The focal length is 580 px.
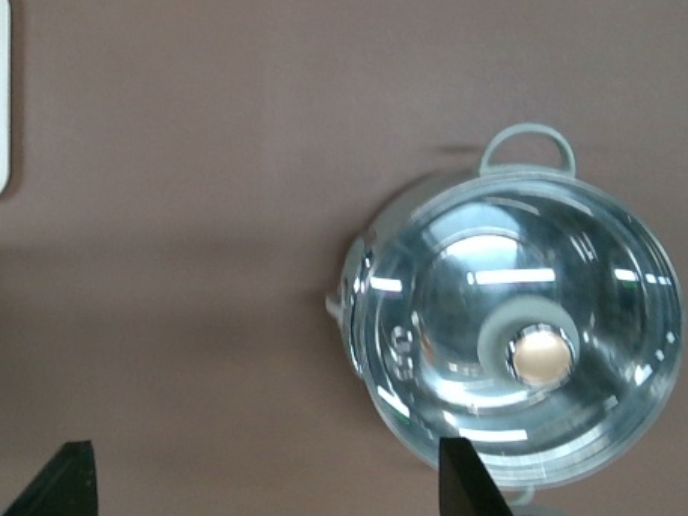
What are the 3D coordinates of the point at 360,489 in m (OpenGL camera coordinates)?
(0.016, -0.238, -0.607)

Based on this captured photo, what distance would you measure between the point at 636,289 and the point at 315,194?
28.5cm

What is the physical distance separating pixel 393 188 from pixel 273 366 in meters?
0.213

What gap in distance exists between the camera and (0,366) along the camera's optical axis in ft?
1.912

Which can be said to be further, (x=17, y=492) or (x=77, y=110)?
(x=17, y=492)

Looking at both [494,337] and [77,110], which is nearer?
[494,337]

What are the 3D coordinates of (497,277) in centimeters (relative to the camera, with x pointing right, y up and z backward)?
(13.6, -1.7, -53.0)

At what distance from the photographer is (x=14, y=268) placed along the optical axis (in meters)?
0.568

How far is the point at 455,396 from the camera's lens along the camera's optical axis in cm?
52.8

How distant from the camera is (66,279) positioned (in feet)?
1.870

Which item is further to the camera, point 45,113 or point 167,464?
point 167,464

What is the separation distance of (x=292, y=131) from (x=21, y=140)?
0.880ft

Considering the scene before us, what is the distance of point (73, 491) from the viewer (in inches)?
5.23

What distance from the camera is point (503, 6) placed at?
1.766 ft

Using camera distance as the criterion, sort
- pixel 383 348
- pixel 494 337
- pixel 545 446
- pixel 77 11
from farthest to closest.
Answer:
pixel 77 11 → pixel 545 446 → pixel 383 348 → pixel 494 337

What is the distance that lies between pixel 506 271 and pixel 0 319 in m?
0.501

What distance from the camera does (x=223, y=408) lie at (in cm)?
59.2

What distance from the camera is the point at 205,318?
57.8 cm

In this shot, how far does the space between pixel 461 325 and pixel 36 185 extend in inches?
16.88

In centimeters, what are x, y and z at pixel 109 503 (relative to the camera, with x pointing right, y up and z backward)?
(-24.8, -25.9, -60.6)

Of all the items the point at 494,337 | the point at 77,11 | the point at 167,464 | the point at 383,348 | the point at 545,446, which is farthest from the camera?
the point at 167,464

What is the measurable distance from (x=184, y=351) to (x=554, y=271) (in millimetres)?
360

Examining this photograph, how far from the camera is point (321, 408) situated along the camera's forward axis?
594mm
